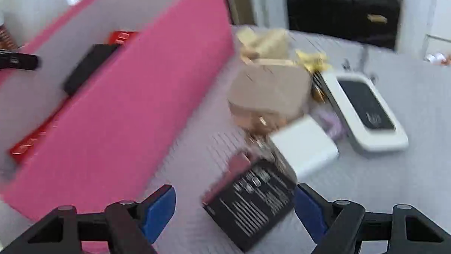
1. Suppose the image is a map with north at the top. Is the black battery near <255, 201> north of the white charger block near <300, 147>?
no
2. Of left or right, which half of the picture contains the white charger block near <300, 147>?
right
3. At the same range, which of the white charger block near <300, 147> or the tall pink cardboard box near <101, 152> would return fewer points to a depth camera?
the white charger block
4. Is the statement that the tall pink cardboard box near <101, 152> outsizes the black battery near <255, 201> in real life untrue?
no
